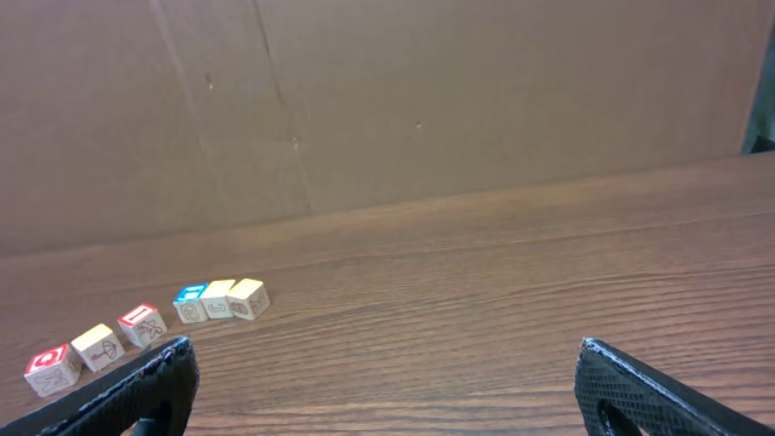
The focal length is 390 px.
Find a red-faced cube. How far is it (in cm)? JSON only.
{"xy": [52, 373], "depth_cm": 36.7}
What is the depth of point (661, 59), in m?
0.514
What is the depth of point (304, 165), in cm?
61.3
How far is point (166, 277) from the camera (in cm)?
54.0
